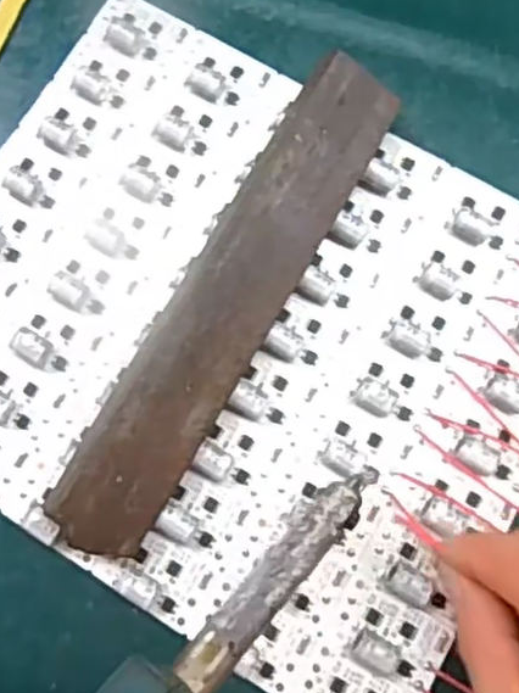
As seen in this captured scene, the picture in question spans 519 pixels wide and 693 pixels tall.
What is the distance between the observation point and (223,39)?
324mm

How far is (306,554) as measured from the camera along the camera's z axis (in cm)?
23.9

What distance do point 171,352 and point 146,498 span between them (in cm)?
5.1

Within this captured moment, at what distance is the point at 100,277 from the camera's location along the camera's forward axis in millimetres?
310

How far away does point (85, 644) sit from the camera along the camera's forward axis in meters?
0.290

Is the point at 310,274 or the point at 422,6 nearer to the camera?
the point at 310,274

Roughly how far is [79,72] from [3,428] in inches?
5.73

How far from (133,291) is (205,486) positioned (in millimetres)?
79

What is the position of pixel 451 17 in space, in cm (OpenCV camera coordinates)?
(8.1, -13.9, 33.1)

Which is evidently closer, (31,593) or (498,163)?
(31,593)

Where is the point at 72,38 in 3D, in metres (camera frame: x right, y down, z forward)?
(-0.079, -0.131, 0.323)

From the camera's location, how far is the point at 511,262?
31.7cm

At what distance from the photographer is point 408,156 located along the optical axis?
0.320 metres

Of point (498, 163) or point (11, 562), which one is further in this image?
point (498, 163)

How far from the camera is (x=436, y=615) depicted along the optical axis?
0.974 feet

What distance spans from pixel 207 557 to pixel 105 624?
4.2cm

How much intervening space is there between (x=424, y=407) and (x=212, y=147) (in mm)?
130

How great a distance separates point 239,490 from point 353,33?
192 millimetres

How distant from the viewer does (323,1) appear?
33.1cm

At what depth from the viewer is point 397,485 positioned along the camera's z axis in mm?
303

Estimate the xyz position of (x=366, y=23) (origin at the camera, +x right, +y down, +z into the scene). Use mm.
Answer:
(45, -137, 330)
